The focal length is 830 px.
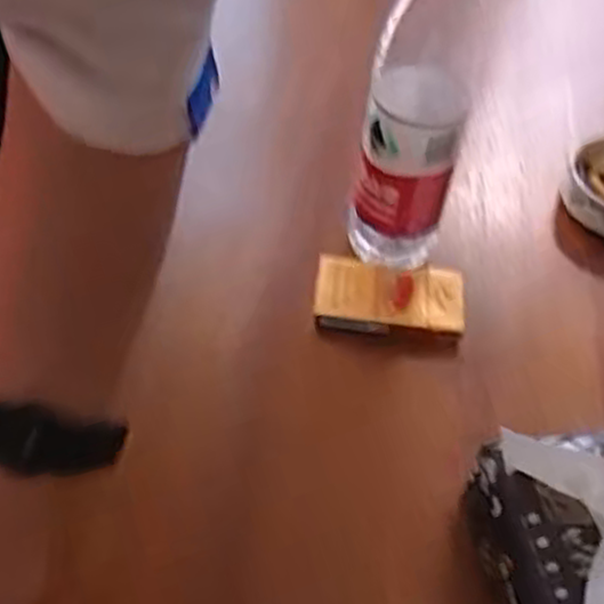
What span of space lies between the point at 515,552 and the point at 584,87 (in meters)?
0.508

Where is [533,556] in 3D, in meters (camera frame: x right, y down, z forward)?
(0.113, 0.125, 0.393)

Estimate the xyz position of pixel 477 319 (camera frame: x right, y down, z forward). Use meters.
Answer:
(0.118, 0.014, 0.567)

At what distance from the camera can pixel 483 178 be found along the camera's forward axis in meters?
0.670

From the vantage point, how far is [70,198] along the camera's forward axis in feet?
1.054

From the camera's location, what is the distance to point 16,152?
32.1cm

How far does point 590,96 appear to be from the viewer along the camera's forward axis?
2.513 ft

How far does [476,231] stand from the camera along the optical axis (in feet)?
2.079

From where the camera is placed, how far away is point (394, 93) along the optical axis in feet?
1.746

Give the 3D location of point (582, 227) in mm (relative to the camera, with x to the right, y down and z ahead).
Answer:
(208, -52, 634)

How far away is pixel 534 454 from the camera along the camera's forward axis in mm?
406

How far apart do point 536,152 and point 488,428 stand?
0.289 meters

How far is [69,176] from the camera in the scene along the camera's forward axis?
321mm

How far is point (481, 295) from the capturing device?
0.579m
